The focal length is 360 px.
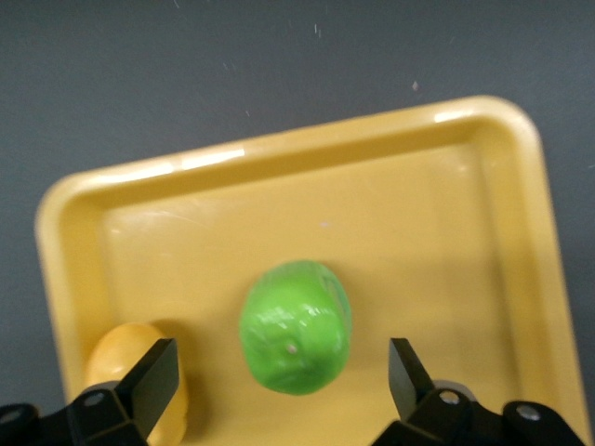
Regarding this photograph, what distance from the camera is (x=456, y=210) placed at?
0.243 m

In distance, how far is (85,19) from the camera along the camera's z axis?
0.844 feet

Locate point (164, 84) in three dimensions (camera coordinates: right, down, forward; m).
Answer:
(-0.097, -0.100, 0.255)

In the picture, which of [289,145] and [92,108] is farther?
[92,108]

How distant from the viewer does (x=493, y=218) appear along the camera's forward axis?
24.0 cm

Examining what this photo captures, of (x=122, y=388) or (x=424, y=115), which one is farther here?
(x=424, y=115)

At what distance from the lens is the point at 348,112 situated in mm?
249

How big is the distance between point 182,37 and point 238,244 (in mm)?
153

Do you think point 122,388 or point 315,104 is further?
point 315,104

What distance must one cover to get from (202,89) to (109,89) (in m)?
0.068

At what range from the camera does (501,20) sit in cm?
24.2

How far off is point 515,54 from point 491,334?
0.192m

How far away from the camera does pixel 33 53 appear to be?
10.22 inches

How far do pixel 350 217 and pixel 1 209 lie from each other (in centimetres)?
25.5

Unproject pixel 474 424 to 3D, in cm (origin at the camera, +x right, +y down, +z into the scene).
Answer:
(4.8, 5.5, 9.8)

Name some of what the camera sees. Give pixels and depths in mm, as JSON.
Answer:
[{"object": "potato", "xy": [116, 358], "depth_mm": 209}, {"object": "tray", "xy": [278, 153], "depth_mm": 227}, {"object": "apple", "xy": [296, 325], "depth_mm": 172}]

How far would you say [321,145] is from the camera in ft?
0.736

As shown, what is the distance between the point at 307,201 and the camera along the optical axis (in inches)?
9.82
